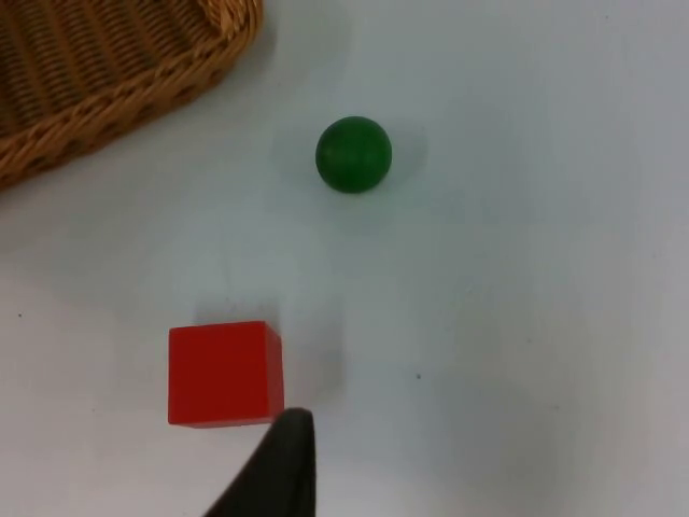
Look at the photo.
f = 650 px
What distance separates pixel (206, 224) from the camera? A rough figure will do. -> Depth: 40 cm.
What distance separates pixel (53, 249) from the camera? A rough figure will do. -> Depth: 40 cm.
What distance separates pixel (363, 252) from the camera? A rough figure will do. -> Depth: 38 cm.
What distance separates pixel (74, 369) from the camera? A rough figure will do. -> Depth: 38 cm.
